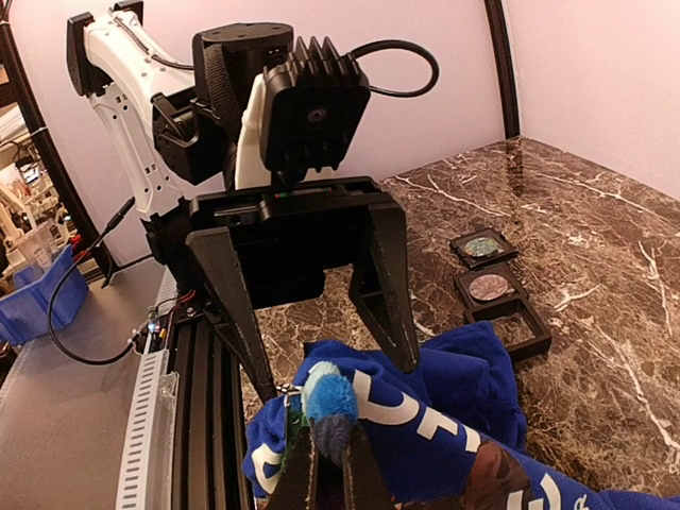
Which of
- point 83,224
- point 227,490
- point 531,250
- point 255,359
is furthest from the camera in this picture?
point 83,224

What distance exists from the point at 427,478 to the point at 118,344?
52.7cm

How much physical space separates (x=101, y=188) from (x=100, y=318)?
0.893 feet

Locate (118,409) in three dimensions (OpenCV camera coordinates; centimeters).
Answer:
(-26.4, 19.2, 37.3)

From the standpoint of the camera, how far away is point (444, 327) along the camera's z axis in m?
0.368

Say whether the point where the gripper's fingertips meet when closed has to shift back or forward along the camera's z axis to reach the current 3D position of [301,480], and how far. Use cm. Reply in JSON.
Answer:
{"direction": "back", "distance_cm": 2.8}

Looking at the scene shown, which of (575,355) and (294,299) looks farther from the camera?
(575,355)

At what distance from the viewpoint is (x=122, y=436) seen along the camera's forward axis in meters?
0.336

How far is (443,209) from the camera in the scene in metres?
0.572

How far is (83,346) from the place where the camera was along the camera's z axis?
0.507 m

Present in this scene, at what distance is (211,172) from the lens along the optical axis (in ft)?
0.918

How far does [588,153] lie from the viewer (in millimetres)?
585

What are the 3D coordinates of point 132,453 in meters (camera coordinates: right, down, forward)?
(-0.215, 0.215, 0.315)

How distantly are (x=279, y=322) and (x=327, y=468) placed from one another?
37.1 centimetres

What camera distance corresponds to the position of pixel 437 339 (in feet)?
1.101

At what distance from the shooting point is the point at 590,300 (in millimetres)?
326

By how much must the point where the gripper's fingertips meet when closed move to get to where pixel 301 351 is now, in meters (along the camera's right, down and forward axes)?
(-0.033, 0.055, 0.303)

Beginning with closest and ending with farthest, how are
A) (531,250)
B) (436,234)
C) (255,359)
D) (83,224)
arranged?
1. (255,359)
2. (531,250)
3. (436,234)
4. (83,224)

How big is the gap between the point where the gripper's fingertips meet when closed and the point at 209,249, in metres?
0.099

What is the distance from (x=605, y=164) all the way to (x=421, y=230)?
0.414 m

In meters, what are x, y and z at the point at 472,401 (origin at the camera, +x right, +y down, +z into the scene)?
(0.105, 0.108, 0.241)

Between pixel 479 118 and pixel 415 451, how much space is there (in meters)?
0.815

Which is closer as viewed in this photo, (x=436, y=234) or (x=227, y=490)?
(x=227, y=490)

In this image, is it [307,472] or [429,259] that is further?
[429,259]

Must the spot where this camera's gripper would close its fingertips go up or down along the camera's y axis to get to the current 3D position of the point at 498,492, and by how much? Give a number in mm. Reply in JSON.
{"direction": "down", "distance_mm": 47}

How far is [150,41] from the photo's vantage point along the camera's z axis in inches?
13.26

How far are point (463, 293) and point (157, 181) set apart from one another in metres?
0.415
